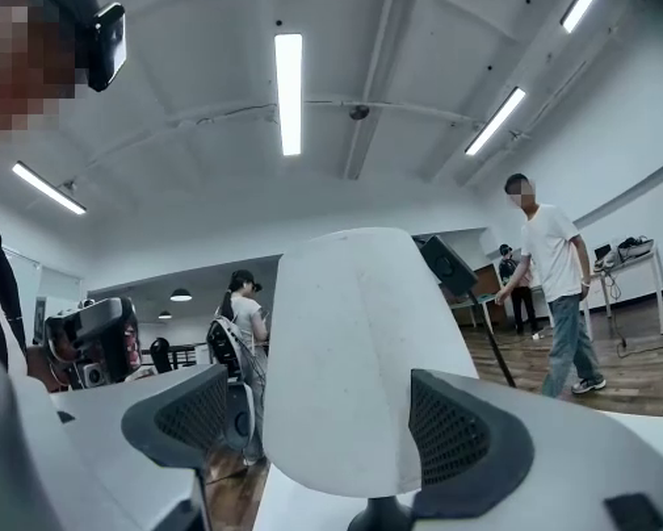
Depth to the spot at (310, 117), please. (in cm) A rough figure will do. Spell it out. Two hundred forty-three centimetres
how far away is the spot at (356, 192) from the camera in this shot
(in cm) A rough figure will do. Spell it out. Three hundred fifty-seven centimetres
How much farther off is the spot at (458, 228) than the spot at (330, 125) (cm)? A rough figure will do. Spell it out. One hundred five centimetres
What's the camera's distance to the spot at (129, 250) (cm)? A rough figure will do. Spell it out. Two hundred seventy-two centimetres
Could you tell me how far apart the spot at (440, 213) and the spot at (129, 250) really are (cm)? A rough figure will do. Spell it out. Six hundred eleven centimetres
